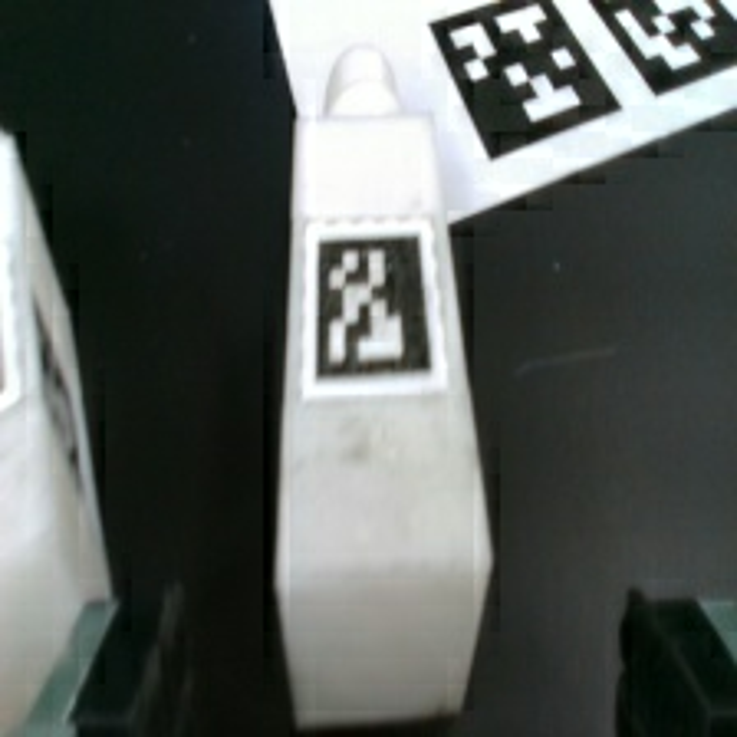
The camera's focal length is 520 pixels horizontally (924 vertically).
Operator: For this image, determine the depth of the marker board at (560,74). Tell me briefly.
Robot: Close to 17.2 centimeters.
Operator: Please tell me the depth of point (185,189) as seen from the camera. Tell me briefly.
Robot: Around 14.7 centimeters.
Operator: Give the depth of point (712,406) relative to the camera. Tell me briefly.
Robot: It's about 12.1 centimeters away.
Operator: Out of point (287,31) and the loose leg at (380,396), which is closer in? Tell me briefly.
Robot: The loose leg at (380,396) is nearer the lens.
Operator: Does point (603,218) lie beyond 27 centimeters of the camera? Answer yes or no.
Robot: No.
